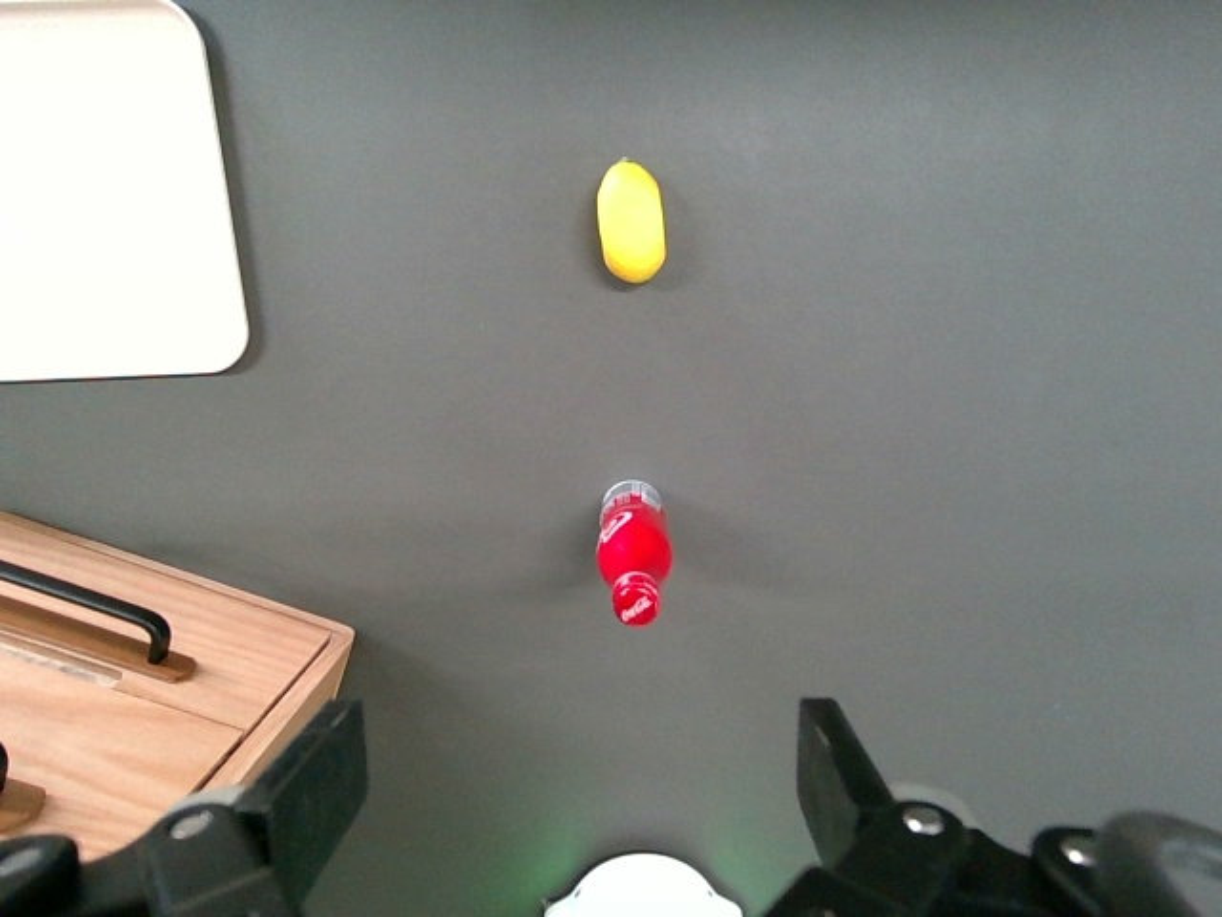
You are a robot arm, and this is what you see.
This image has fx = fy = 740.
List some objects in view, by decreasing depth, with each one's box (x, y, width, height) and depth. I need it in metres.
1. white tray: [0, 0, 248, 380], 0.554 m
2. yellow mango: [598, 159, 68, 124], 0.511 m
3. red bottle: [596, 480, 76, 147], 0.479 m
4. wooden drawer box: [0, 514, 353, 346], 0.433 m

